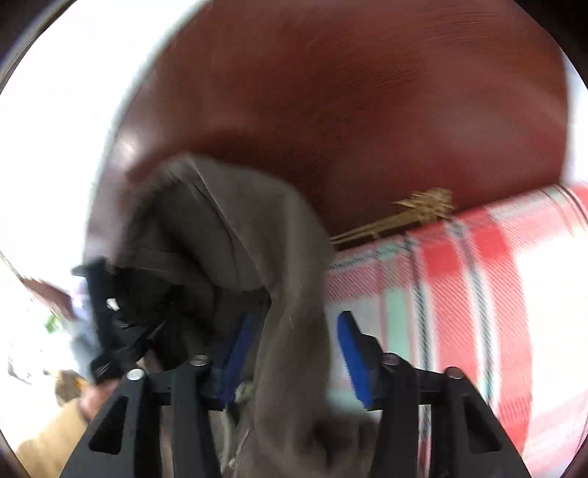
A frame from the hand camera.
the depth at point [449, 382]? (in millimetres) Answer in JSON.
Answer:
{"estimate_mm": 55}
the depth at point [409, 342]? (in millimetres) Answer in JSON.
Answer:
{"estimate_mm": 169}
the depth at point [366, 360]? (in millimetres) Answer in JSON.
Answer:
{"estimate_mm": 74}
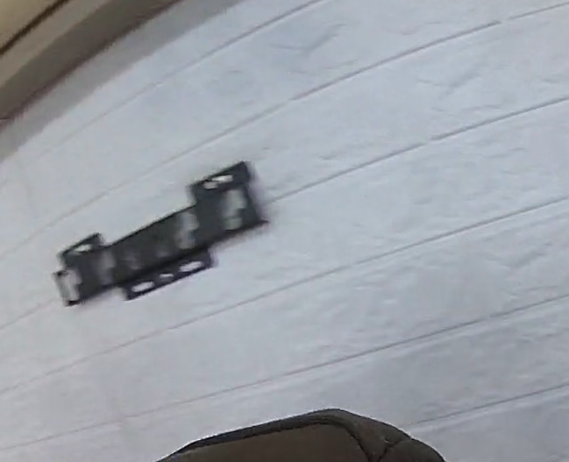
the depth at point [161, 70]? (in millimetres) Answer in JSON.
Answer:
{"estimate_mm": 514}
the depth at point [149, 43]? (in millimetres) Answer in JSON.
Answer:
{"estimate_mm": 517}
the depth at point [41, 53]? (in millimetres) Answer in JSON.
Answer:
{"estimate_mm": 500}
